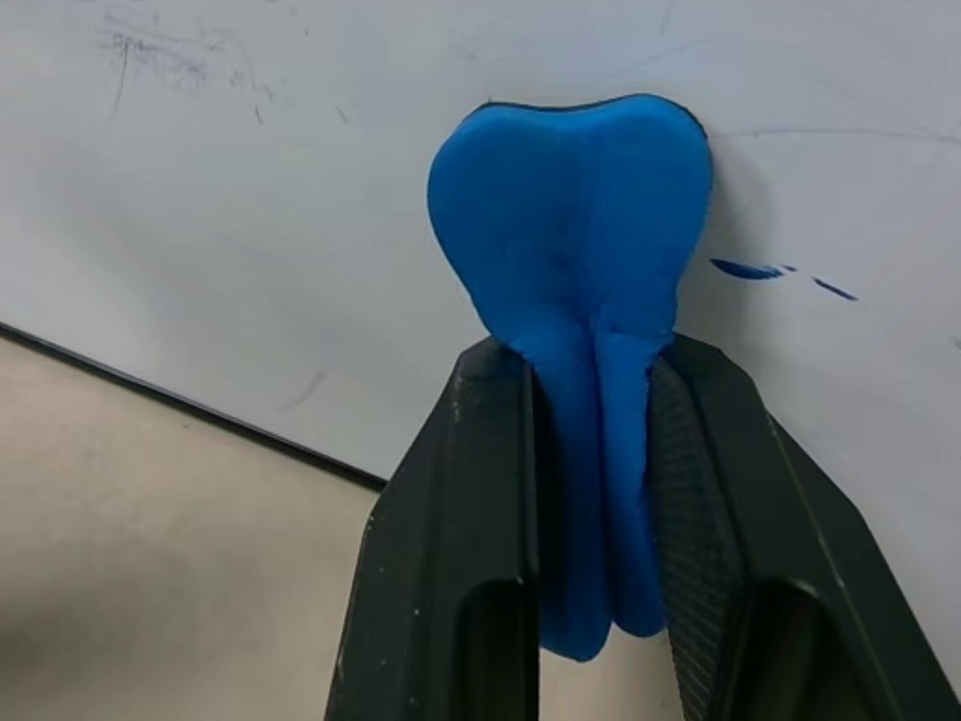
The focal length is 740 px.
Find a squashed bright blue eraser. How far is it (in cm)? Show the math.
Position in the image: (568, 213)
Endpoints: (569, 108), (569, 656)
Apparent size = 656 - 108 = 548 px
Actual size ≈ 6.6 cm
Distance from the camera = focal length * actual size / apparent size = 740 * 6.6 / 548 = 8.9 cm
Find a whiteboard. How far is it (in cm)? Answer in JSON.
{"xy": [203, 45], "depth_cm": 10.3}
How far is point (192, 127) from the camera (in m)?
0.111
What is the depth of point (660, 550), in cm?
8.0
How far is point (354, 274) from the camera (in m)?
0.116
